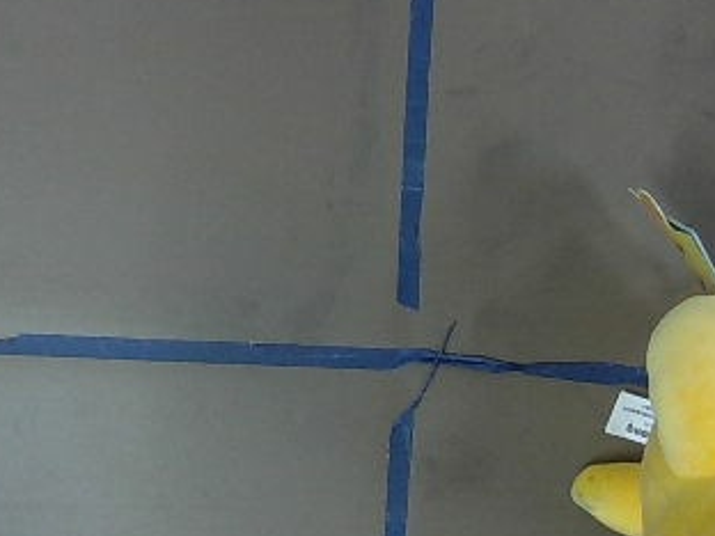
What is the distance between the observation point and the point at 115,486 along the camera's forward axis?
473 millimetres

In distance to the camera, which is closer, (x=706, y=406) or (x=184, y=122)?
(x=706, y=406)

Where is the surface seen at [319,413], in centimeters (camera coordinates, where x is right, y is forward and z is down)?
(-1.7, 47.5, 6.6)

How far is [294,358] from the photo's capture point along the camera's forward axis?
18.67 inches

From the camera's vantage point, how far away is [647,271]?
478 mm

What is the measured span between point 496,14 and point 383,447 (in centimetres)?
19.7

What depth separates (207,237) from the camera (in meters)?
0.472

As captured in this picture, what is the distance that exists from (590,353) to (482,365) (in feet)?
0.159

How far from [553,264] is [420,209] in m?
0.064

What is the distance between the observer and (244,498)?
18.70 inches

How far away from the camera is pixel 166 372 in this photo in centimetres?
47.3

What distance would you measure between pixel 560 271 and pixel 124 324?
0.195 metres

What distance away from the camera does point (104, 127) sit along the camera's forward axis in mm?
470

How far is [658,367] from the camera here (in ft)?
1.178

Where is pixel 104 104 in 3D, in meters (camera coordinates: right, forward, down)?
(-0.111, 0.469, -0.071)

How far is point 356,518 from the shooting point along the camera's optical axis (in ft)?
1.563

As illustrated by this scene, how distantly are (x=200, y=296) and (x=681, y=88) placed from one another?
230mm

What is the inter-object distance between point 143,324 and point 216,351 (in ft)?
0.114

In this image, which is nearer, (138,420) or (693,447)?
(693,447)

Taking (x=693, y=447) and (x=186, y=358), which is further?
(x=186, y=358)

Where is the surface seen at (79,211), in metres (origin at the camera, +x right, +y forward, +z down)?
(-0.123, 0.470, -0.025)
